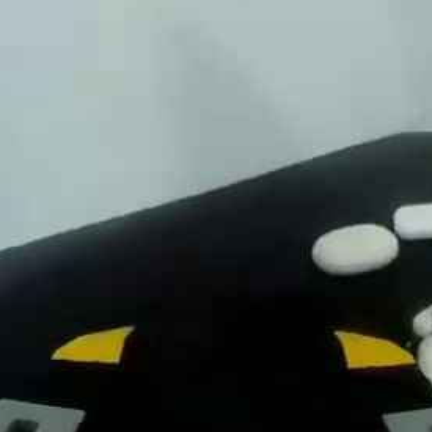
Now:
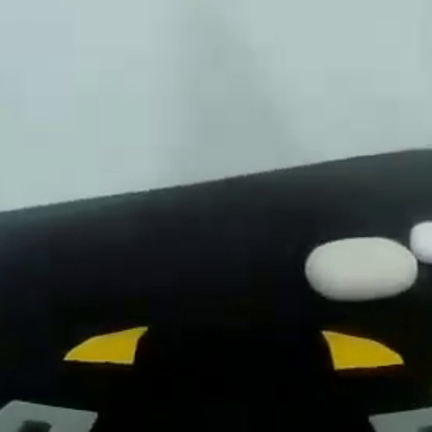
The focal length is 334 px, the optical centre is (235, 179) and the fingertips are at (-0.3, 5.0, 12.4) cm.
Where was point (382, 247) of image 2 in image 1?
[369, 231]
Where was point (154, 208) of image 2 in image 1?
[164, 221]
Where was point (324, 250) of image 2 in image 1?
[323, 240]
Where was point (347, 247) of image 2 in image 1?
[341, 234]
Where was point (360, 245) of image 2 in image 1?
[351, 232]
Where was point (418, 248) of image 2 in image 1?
[400, 229]
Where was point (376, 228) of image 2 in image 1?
[363, 216]
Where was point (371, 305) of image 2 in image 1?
[360, 278]
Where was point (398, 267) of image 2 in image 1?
[382, 246]
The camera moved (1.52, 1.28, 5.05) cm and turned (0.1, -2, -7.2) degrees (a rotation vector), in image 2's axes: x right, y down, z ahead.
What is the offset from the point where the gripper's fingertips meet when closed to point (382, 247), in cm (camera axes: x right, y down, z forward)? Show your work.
In image 1: (369, 231)
Lens distortion: too large to triangulate
Estimated depth: about 17.2 cm
Right of the camera: about 8.2 cm
Down from the camera: about 3.8 cm
Offset = (right, down, depth) - fingertips = (8.2, 3.8, 17.2) - (-0.3, 5.0, 12.4) = (8.5, -1.2, 4.8) cm
Is that point where the fingertips would close? no
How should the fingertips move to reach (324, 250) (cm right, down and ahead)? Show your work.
In image 1: (323, 240)
Lens distortion: small
Corrected for the turn = (323, 240) rotated by (-0.1, 2, 7.2) degrees = (327, 253)
Shift in x = 327 - 324 = 3 px, too small to triangulate
Estimated depth: about 17.4 cm
Right of the camera: about 4.8 cm
Down from the camera: about 3.8 cm
Offset = (right, down, depth) - fingertips = (4.8, 3.8, 17.4) - (-0.3, 5.0, 12.4) = (5.1, -1.2, 5.0) cm
Is that point where the fingertips would close? no
